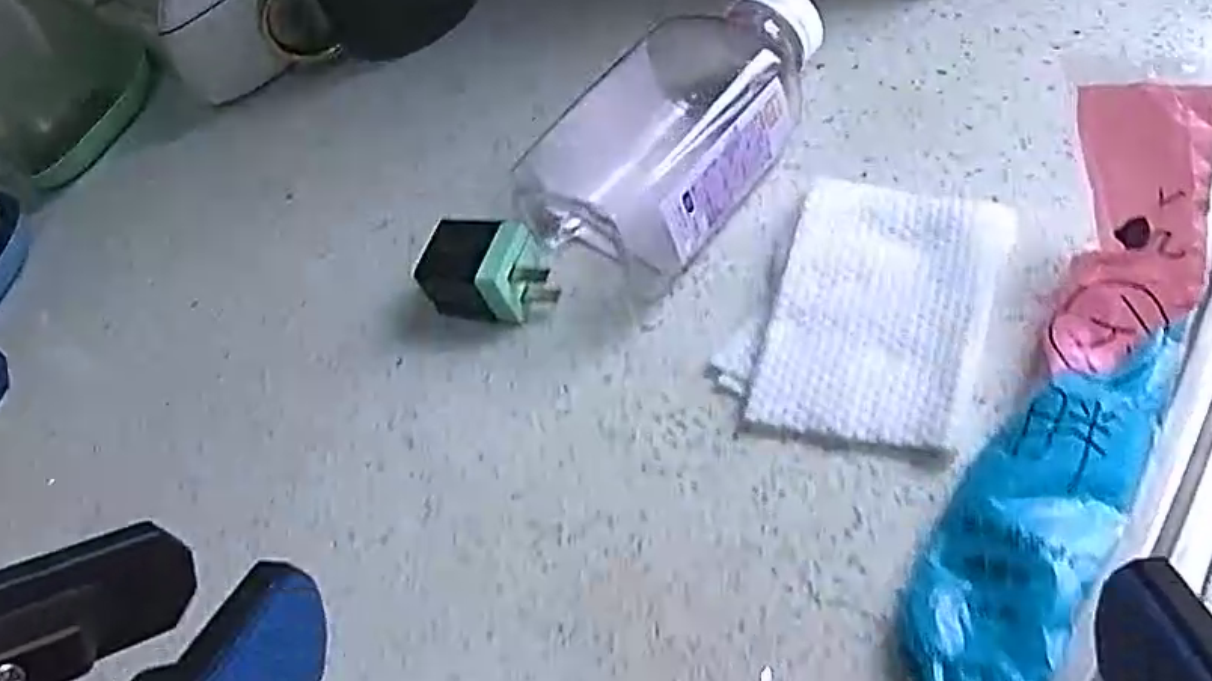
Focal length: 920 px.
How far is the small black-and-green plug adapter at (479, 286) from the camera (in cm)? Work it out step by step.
Actual size ≈ 3.7 cm
Opposite edges: (474, 322), (489, 220)
Size in the image = √((489 - 474)² + (322 - 220)²) = 103 px
Depth = focal length × actual size / size in the image = 920 × 3.7 / 103 = 33.0 cm
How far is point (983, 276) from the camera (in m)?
0.293
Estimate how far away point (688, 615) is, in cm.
25.3
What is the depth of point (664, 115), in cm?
31.4
